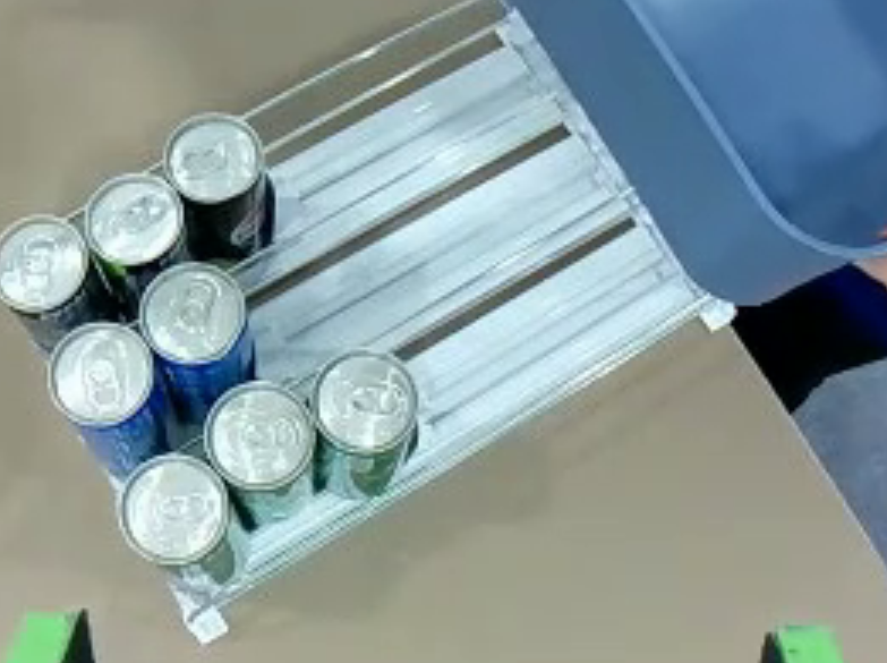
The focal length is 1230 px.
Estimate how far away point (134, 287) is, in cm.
63.5
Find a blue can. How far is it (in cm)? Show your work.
Location: (103, 379)
Endpoints: (72, 421), (151, 368)
Size in pixels = sqrt((151 - 72)^2 + (421 - 368)^2) = 95 px
True size ≈ 4.6 cm
Distance = focal length * true size / size in pixels = 1230 * 4.6 / 95 = 59.6 cm
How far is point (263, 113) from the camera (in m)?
0.778
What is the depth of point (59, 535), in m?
0.686
